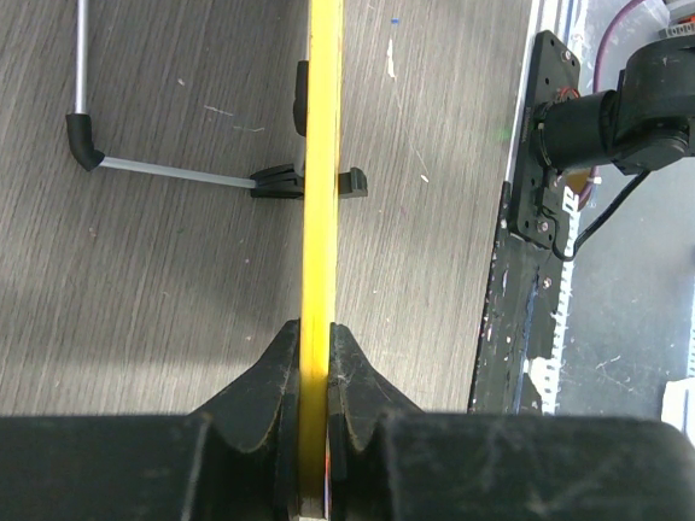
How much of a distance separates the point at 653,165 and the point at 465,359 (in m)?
0.21

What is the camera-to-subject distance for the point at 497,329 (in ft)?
1.49

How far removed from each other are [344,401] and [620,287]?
608 mm

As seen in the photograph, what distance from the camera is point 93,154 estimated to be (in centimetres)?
24.1

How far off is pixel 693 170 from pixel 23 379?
859mm

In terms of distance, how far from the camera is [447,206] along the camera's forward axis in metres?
0.41

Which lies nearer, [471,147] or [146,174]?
[146,174]

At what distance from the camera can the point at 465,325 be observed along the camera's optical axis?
0.43 meters

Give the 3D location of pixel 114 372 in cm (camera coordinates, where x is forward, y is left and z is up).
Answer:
(24.8, 11.5, -5.5)

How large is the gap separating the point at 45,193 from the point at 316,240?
0.18 metres

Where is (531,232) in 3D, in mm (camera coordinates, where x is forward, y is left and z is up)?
(476, -164, 25)

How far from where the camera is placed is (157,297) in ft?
0.86

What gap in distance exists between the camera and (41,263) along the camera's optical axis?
0.23 metres

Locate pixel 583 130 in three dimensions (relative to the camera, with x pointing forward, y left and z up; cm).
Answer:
(44.9, -19.8, 10.9)

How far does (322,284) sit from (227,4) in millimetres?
250

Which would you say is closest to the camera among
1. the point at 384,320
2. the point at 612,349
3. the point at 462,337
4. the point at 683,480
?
the point at 683,480

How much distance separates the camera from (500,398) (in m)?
0.46

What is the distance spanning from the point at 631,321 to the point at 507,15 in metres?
0.38

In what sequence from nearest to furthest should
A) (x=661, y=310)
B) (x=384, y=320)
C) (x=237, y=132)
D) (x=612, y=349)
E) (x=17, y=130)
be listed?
1. (x=17, y=130)
2. (x=237, y=132)
3. (x=384, y=320)
4. (x=612, y=349)
5. (x=661, y=310)

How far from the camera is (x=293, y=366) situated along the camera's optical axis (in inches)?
4.18

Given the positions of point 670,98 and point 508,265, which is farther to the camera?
point 508,265

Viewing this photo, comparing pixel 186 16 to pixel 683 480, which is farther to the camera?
pixel 186 16

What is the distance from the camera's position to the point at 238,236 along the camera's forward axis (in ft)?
0.97
